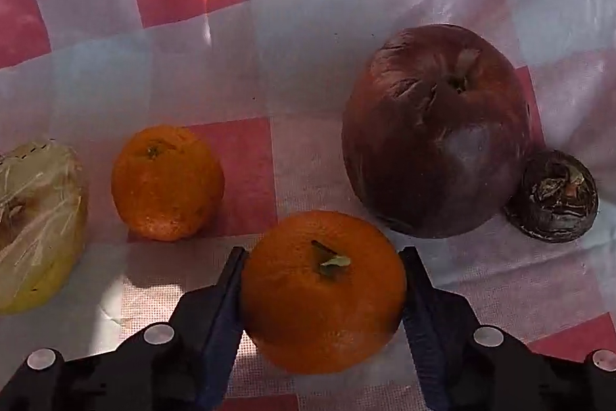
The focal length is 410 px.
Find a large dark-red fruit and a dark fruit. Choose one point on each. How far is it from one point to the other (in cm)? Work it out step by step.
Large dark-red fruit: pixel (436, 116), depth ~ 10.2 cm
Dark fruit: pixel (553, 204), depth ~ 12.1 cm
Difference in the image plane ~ 5.5 cm
Depth difference = 12.1 - 10.2 = 1.9 cm
Distance = sqrt(difference in the image plane**2 + depth difference**2) = sqrt(5.5**2 + 1.9**2) = 5.8 cm
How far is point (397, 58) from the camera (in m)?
0.111
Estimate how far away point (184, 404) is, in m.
0.062
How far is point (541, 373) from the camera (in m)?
0.066
